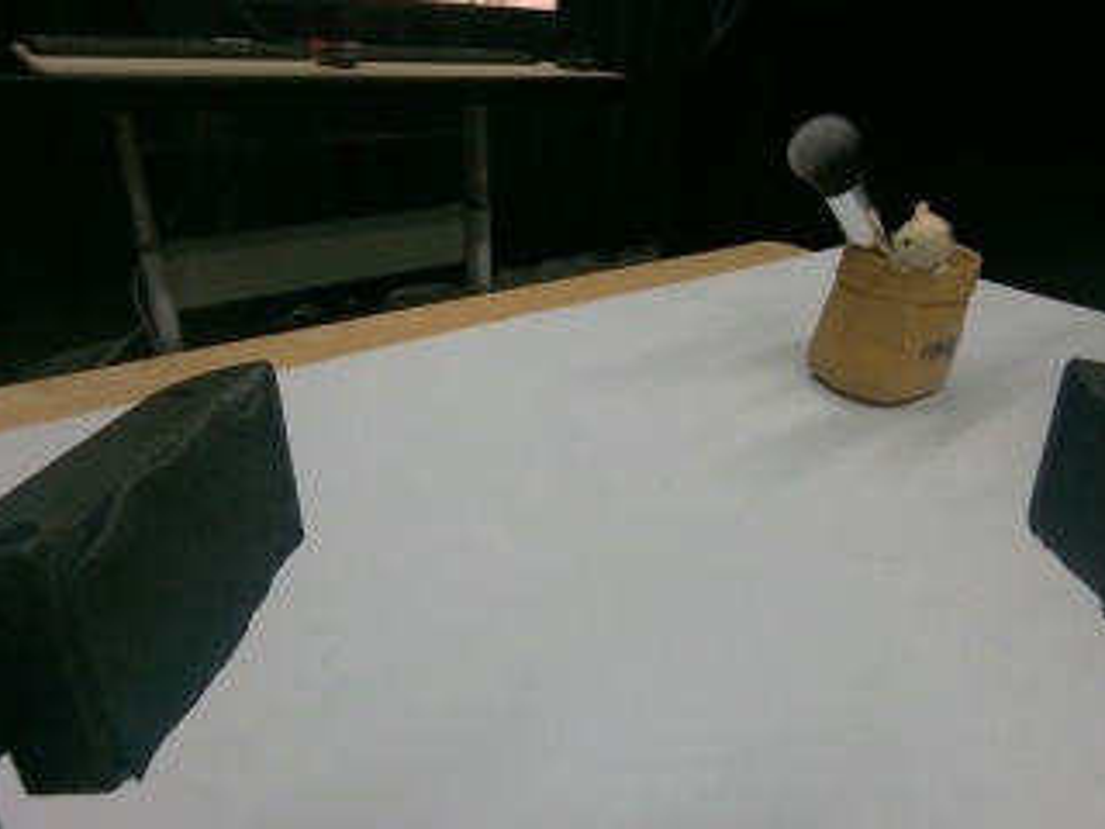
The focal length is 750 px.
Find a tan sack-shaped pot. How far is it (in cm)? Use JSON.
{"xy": [889, 333], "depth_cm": 39.5}
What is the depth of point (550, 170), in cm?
235.1
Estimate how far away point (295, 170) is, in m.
1.872
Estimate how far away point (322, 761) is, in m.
0.198
